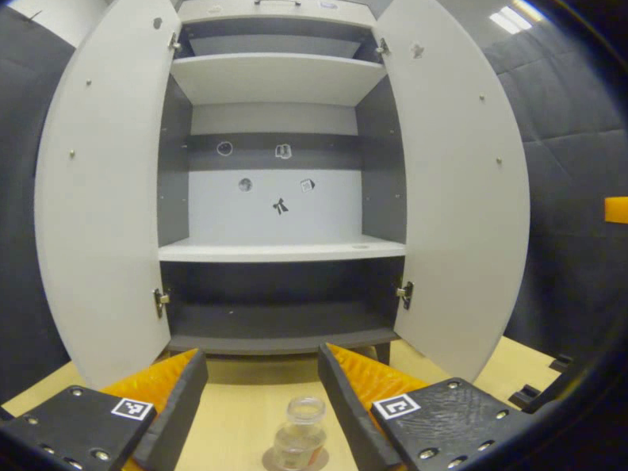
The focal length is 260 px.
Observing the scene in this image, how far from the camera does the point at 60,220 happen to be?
14.5 cm

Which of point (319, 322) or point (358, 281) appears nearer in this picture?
point (319, 322)

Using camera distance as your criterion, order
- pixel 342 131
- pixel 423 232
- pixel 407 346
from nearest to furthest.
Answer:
1. pixel 423 232
2. pixel 407 346
3. pixel 342 131

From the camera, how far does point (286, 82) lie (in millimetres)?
528

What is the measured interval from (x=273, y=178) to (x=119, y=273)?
0.525 metres

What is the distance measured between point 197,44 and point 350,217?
0.740m

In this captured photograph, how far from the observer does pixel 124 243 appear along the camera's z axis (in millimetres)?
273

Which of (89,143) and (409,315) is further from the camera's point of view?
(409,315)

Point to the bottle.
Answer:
(301,434)

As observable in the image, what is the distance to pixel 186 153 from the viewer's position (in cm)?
60.3

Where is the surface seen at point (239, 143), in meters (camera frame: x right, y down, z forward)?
(-0.207, -0.299, 0.660)

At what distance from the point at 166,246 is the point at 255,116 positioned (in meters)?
0.494

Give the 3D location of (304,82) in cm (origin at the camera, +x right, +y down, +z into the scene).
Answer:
(-0.5, -43.6, 53.4)

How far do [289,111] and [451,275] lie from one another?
2.132 ft

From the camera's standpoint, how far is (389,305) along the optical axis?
546 millimetres

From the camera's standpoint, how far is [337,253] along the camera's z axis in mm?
457

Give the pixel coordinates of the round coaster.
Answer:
[273,468]

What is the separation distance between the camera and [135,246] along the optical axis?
30.2cm

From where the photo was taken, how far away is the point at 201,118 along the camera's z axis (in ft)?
2.034

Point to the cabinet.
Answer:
(275, 170)

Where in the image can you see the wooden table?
(231,424)
